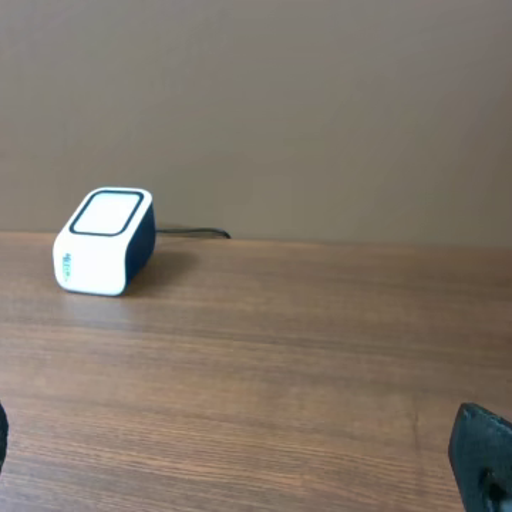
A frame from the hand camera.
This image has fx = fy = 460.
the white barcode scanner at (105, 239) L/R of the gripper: Left.
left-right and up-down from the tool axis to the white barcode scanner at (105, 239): Left: 0.14 metres; down: 0.12 metres.
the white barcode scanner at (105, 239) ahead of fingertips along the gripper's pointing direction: 0.39 metres.
